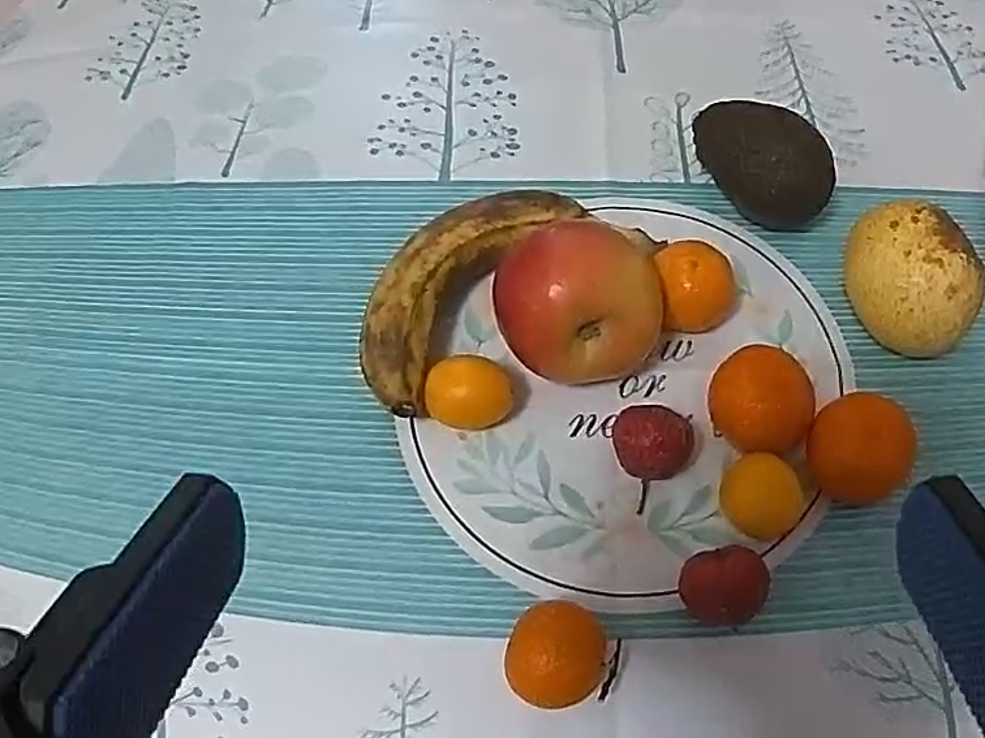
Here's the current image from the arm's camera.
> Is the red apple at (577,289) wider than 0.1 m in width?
nope
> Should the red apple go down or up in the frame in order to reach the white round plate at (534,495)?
down
